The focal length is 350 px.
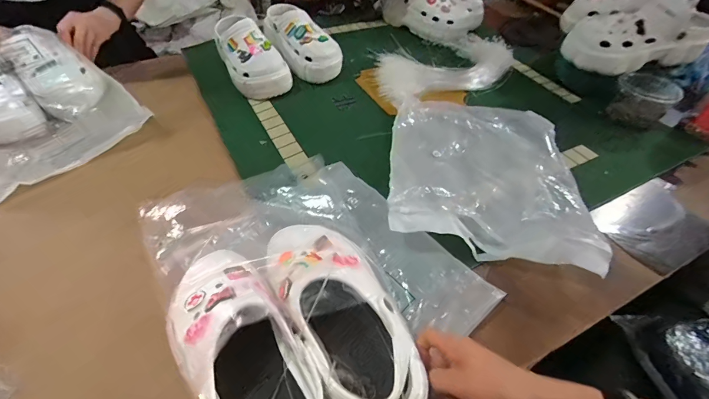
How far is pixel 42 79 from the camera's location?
1.990 ft

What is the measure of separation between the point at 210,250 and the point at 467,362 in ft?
0.983

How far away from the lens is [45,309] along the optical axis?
0.442 meters

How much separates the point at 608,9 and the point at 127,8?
1174mm

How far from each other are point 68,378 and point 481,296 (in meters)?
0.514

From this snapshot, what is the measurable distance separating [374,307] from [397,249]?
0.514ft

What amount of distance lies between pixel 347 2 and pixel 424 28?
13.21 inches

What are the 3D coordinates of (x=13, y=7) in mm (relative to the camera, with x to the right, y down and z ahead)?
(-757, -426, 773)

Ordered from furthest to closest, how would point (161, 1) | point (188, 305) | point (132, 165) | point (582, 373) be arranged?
point (161, 1) → point (582, 373) → point (132, 165) → point (188, 305)

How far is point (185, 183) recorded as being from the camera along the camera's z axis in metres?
0.567

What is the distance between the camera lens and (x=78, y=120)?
57.8 centimetres

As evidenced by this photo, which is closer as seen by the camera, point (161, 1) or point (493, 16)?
point (493, 16)

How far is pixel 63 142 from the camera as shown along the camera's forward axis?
22.51 inches

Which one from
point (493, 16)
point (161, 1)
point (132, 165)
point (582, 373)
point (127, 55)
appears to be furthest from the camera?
point (161, 1)

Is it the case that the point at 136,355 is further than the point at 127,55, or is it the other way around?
the point at 127,55

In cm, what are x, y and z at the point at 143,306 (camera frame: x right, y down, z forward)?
(-31.0, 15.7, 51.4)

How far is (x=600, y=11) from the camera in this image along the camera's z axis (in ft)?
2.676

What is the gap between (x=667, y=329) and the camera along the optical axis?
67.9cm

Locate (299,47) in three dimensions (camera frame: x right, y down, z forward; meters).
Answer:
(-0.119, -0.327, 0.752)

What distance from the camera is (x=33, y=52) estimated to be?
2.027 ft

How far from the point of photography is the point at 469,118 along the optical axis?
28.45 inches

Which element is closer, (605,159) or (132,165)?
(132,165)

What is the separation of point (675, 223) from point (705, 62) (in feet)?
2.091
